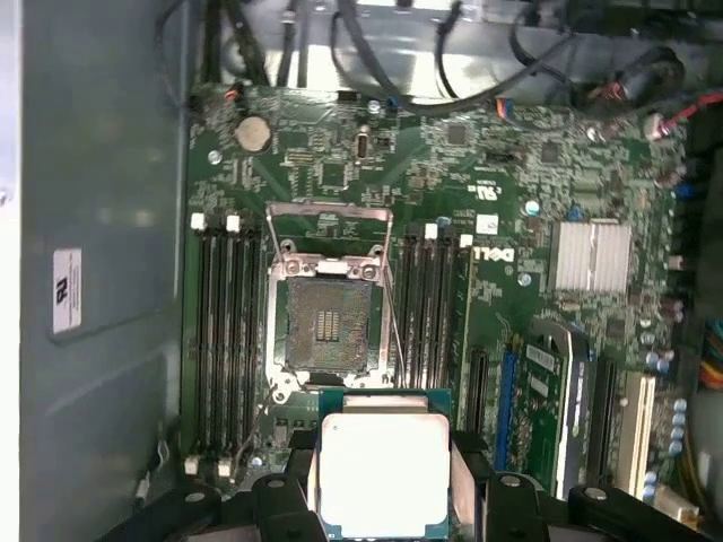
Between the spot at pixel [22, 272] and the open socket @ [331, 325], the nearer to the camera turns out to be the spot at pixel [22, 272].
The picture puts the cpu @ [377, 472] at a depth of 143 millimeters.
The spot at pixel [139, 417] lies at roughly 239 millimeters from the camera.
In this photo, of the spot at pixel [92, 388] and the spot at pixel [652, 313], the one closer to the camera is the spot at pixel [92, 388].
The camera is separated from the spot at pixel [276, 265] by 277 millimeters.
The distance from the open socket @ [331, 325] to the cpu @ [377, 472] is 141 millimeters.
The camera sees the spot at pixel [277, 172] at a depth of 275 millimeters.
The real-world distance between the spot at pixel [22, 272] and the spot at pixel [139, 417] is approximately 134 millimeters.
